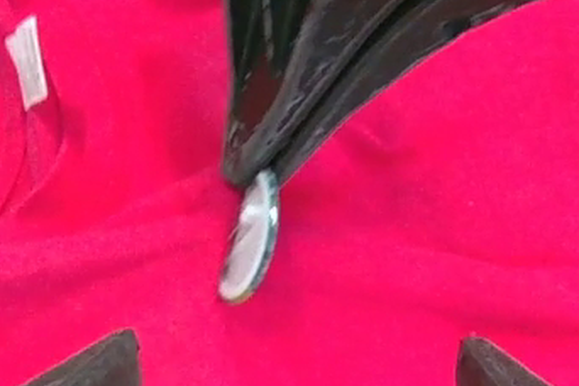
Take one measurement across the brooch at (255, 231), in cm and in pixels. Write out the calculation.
Real span ≈ 3.8 cm
Edge pixels: (236, 302), (272, 174)
Apparent span = √((272 - 236)² + (302 - 174)²) = 133 px
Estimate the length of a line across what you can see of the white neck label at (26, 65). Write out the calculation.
Real span ≈ 2.7 cm
Edge pixels: (19, 24), (34, 106)
Apparent span = √((34 - 19)² + (106 - 24)²) = 83 px
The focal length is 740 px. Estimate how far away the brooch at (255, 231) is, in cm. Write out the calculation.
Distance = focal length · real span / apparent span = 740 · 3.8 / 133 = 21.1 cm
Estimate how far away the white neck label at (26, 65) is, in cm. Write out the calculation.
Distance = focal length · real span / apparent span = 740 · 2.7 / 83 = 24.1 cm
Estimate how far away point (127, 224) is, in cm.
22.7
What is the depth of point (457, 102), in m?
0.339
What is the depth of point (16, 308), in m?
0.232
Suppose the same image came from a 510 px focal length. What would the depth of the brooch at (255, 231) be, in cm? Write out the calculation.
Distance = focal length · real span / apparent span = 510 · 3.8 / 133 = 14.6 cm
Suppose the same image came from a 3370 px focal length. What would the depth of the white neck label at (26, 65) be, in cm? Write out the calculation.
Distance = focal length · real span / apparent span = 3370 · 2.7 / 83 = 109.6 cm
